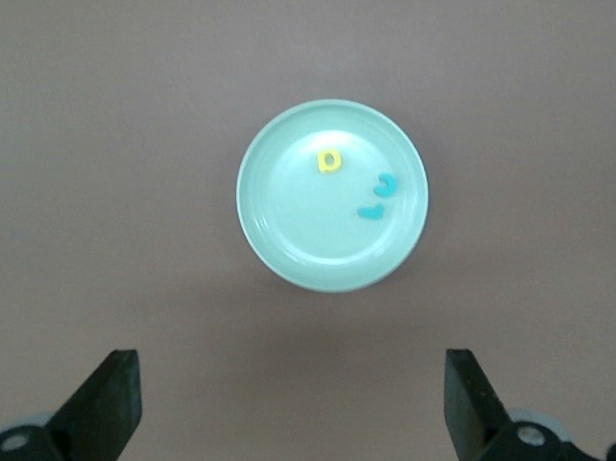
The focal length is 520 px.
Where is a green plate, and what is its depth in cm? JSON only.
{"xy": [332, 189], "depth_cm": 55.2}
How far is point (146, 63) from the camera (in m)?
0.554
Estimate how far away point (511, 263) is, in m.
0.561
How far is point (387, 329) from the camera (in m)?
0.563
